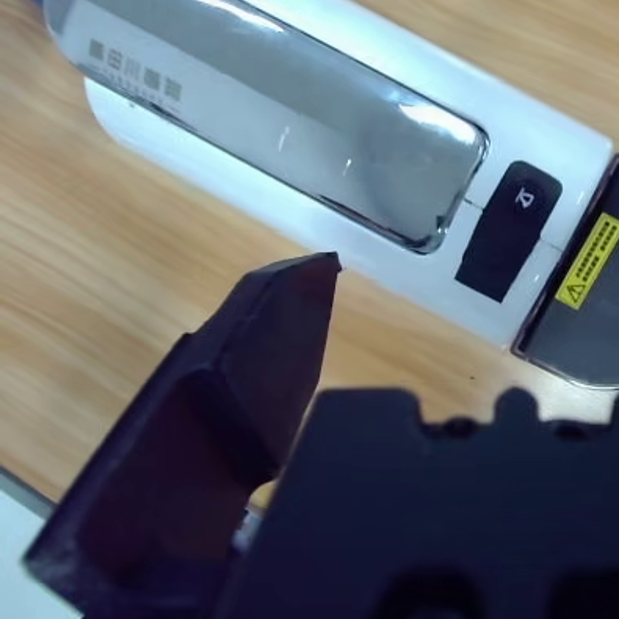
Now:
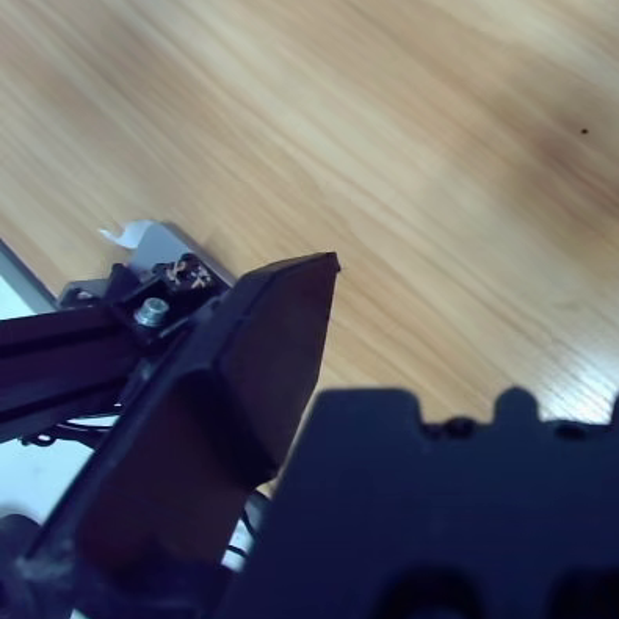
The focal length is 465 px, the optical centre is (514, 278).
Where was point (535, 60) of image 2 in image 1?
[432, 341]
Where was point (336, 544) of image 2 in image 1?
on the gripper
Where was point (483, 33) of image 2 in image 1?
[397, 327]
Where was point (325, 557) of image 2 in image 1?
on the gripper
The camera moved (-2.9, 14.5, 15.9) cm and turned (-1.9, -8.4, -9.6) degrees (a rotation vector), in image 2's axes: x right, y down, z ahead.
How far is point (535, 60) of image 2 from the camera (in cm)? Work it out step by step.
Same point in image 1: (432, 341)
Lens distortion: small
With the camera's turn undone = (432, 341) rotated by (1.9, 8.4, 9.6) degrees = (493, 316)
Shift in y = 316 − 60 = 256 px
Pixels from centre = 316 − 278 = 38 px
Depth = (focal length × move down − pixels from centre × move ahead) / shift = (465 × 14.5 − 38 × 15.9) / 256 = (6742.5 − 604.2) / 256 = 6138.3 / 256 = 24.0 cm
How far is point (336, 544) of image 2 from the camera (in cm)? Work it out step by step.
Same point in image 1: it moves with the camera, so can't triangulate
Depth by eye ≈ 4.3 cm
